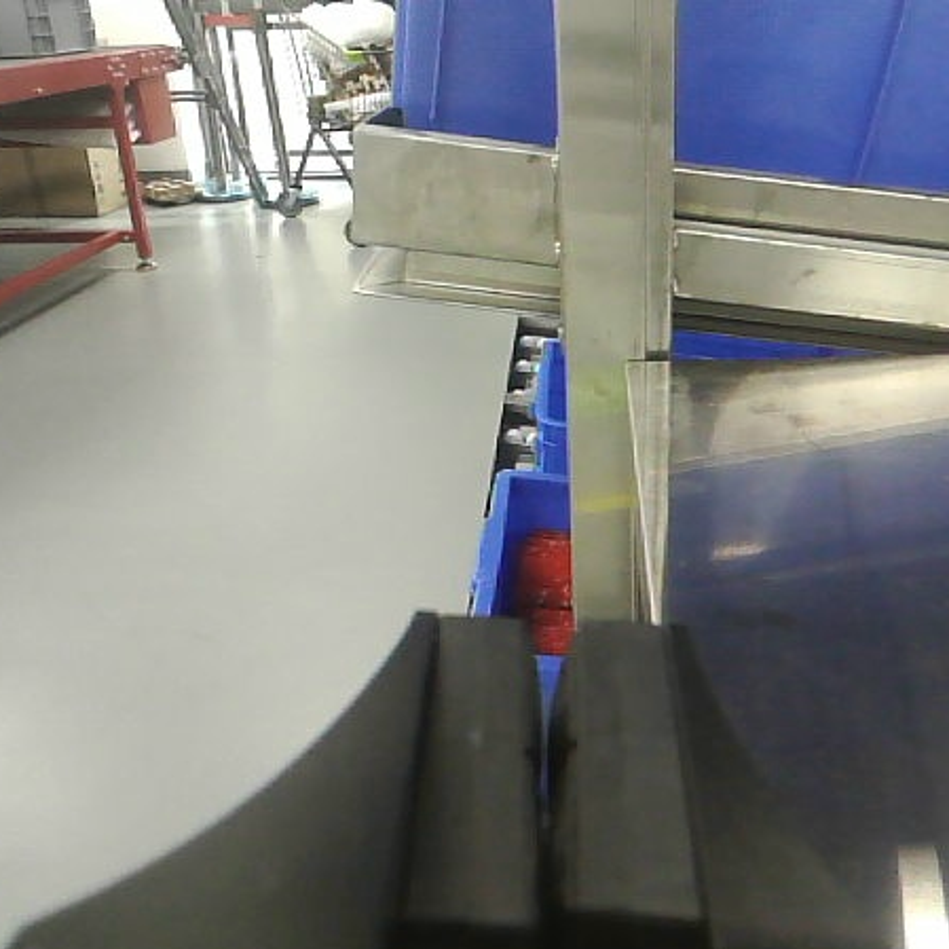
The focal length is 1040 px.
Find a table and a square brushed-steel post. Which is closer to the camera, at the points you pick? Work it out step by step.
Table: at (922, 637), depth ≈ 35.7 cm
Square brushed-steel post: at (611, 256), depth ≈ 59.1 cm
Depths: 35.7 < 59.1
Closer to the camera: table
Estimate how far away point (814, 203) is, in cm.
62.3
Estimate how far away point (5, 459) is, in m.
2.175
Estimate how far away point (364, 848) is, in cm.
7.5
